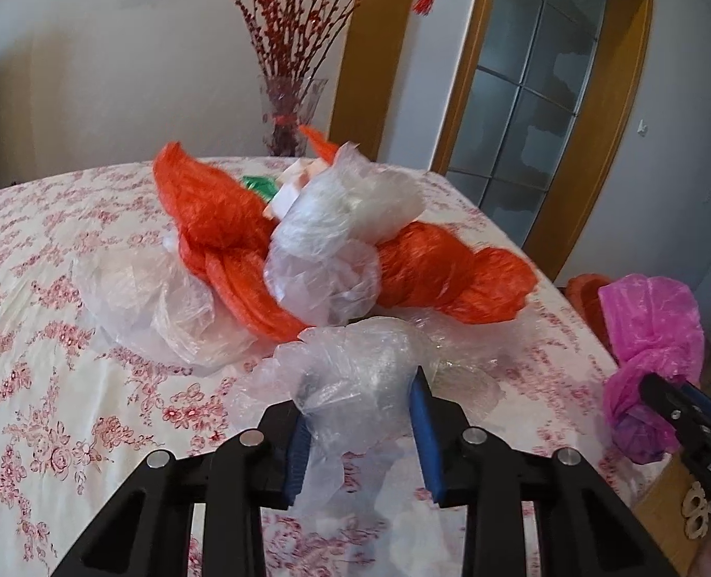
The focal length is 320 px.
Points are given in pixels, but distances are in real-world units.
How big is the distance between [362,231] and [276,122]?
0.492m

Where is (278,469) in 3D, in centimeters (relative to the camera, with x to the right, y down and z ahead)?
(-1.9, 4.4, 6.7)

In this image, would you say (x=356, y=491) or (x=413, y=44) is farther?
(x=413, y=44)

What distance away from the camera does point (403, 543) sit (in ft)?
0.375

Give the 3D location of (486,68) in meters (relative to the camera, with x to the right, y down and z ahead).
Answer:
(0.558, -0.966, 1.059)

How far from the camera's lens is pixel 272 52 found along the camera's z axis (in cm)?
43.2

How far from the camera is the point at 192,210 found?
18.0cm

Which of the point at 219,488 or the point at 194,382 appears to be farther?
the point at 194,382

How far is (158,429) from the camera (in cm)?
13.5

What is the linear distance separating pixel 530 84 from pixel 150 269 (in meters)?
1.658

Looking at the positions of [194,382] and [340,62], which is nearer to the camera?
[194,382]

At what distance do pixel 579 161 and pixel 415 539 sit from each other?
6.074 feet

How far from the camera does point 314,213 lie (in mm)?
166

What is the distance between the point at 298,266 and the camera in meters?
0.161

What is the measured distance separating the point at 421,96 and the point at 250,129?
1.723ft

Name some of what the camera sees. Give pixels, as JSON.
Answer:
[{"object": "flowered tablecloth", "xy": [29, 323]}, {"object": "crumpled clear plastic bag", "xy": [360, 358]}]

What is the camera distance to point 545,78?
3.624 feet

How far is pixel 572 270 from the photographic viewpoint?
165.2 centimetres
